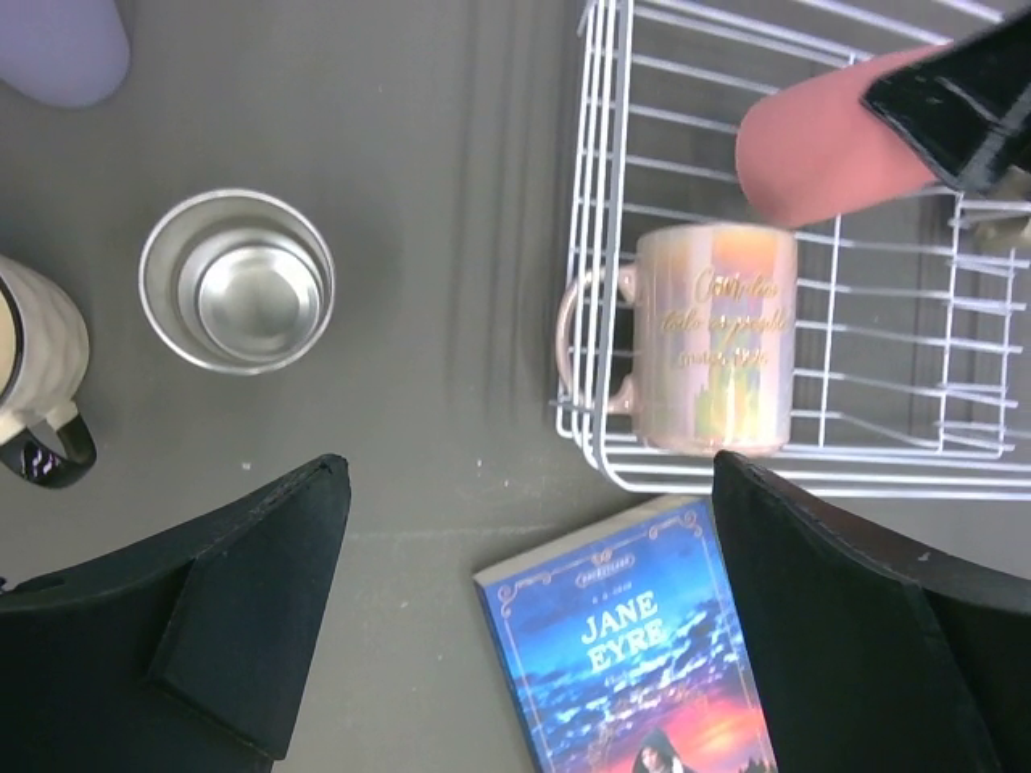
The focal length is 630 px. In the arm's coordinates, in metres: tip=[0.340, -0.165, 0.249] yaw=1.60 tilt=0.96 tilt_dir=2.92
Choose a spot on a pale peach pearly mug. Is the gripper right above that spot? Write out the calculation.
Pale peach pearly mug: at (711, 289)
Spot straight below the gripper: (403, 439)
Gap right in the picture ~ 0.136 m
Gap up in the picture ~ 0.075 m
Picture right, in the arm's axes = (cos(yaw), sin(yaw)) = (cos(1.60), sin(1.60)) = (-0.029, 1.000)
Picture up, in the arm's axes = (-sin(yaw), cos(yaw)) = (-1.000, -0.029)
Move = gap right * picture right + gap up * picture up = 0.136 * (-0.029, 1.000) + 0.075 * (-1.000, -0.029) = (-0.079, 0.134) m
New position = tip + move = (0.340, -0.165) + (-0.079, 0.134) = (0.261, -0.031) m
Length of the move = sqrt((-0.079)**2 + 0.134**2) = 0.156 m
Lined up (within 0.02 m)? 0.156 >= 0.02, so no
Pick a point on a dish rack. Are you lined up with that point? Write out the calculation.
Dish rack: at (910, 363)
Spot straight below the gripper: (403, 439)
Gap right in the picture ~ 0.383 m
Gap up in the picture ~ 0.052 m
Picture right, in the arm's axes = (cos(yaw), sin(yaw)) = (cos(1.60), sin(1.60)) = (-0.029, 1.000)
Picture up, in the arm's axes = (-sin(yaw), cos(yaw)) = (-1.000, -0.029)
Move = gap right * picture right + gap up * picture up = 0.383 * (-0.029, 1.000) + 0.052 * (-1.000, -0.029) = (-0.063, 0.381) m
New position = tip + move = (0.340, -0.165) + (-0.063, 0.381) = (0.277, 0.216) m
Length of the move = sqrt((-0.063)**2 + 0.381**2) = 0.386 m
Lined up (within 0.02 m)? 0.386 >= 0.02, so no
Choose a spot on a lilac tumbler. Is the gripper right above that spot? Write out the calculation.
Lilac tumbler: at (62, 47)
Spot straight below the gripper: (403, 439)
Gap right in the picture ~ -0.151 m
Gap up in the picture ~ 0.167 m
Picture right, in the arm's axes = (cos(yaw), sin(yaw)) = (cos(1.60), sin(1.60)) = (-0.029, 1.000)
Picture up, in the arm's axes = (-sin(yaw), cos(yaw)) = (-1.000, -0.029)
Move = gap right * picture right + gap up * picture up = -0.151 * (-0.029, 1.000) + 0.167 * (-1.000, -0.029) = (-0.163, -0.156) m
New position = tip + move = (0.340, -0.165) + (-0.163, -0.156) = (0.177, -0.321) m
Length of the move = sqrt((-0.163)**2 + (-0.156)**2) = 0.226 m
Lined up (within 0.02 m)? 0.226 >= 0.02, so no
